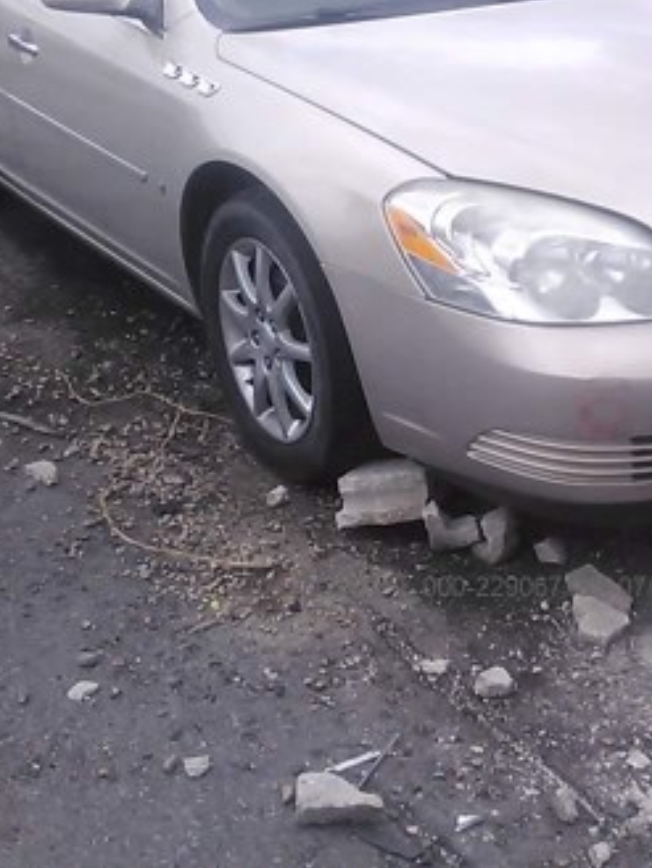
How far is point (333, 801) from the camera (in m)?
2.648
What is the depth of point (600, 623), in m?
3.158
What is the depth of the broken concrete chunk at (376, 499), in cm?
351.4
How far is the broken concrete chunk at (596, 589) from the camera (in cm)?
327.1
